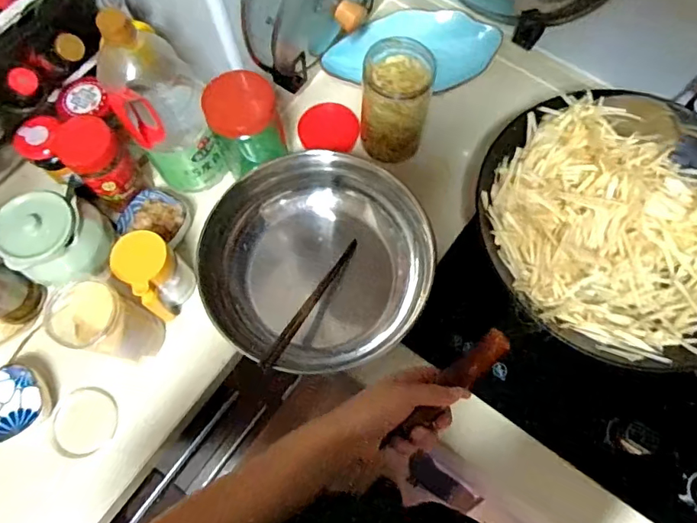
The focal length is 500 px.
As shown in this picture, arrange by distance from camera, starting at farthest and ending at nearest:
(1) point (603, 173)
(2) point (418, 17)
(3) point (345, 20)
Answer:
(2) point (418, 17) > (3) point (345, 20) > (1) point (603, 173)

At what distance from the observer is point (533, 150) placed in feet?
2.083

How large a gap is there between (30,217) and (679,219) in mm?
808

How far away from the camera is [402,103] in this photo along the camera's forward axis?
67.0 cm

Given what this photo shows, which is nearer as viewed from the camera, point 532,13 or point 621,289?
point 621,289

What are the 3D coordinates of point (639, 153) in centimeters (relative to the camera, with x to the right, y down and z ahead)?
(36.7, -13.7, 62.9)

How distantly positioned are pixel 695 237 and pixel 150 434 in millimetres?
739

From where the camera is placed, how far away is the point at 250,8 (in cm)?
63.0

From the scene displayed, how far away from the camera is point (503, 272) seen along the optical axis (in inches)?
22.83

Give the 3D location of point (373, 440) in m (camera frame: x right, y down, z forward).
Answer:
(0.023, 0.163, 0.454)

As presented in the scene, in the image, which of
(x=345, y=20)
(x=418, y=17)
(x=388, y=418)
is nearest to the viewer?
(x=388, y=418)

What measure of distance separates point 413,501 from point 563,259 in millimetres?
333

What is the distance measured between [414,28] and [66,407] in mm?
757

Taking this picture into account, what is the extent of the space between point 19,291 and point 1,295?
0.031 meters

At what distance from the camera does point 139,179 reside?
74.1cm

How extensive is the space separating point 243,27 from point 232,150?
6.49 inches

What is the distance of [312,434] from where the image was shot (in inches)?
17.67

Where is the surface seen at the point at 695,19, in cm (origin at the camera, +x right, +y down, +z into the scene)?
(54.6, -38.1, 78.4)

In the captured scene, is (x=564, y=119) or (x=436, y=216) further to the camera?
(x=436, y=216)

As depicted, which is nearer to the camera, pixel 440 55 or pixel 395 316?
pixel 395 316

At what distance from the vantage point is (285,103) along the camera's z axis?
0.798 meters

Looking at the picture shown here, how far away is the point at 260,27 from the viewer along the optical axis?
2.157ft

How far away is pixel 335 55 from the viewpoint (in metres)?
0.809
